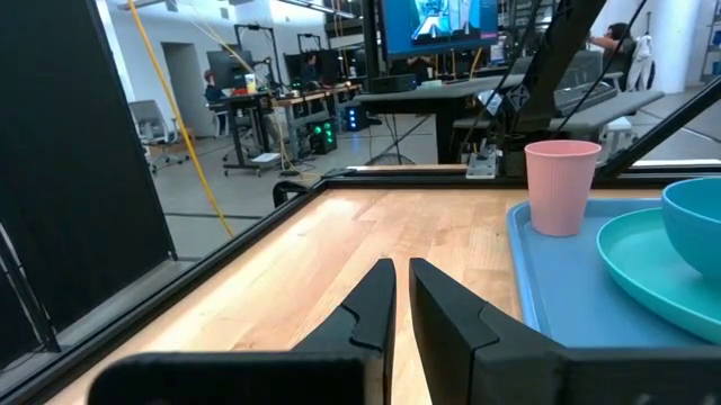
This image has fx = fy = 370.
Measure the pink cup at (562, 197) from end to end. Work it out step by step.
True span ≈ 12.4 cm
Edge pixels: (562, 140), (562, 235)
Span in the image = 235 − 140 = 95 px
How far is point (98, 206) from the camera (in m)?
2.103
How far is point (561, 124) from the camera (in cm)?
80.1
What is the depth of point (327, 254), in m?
0.486
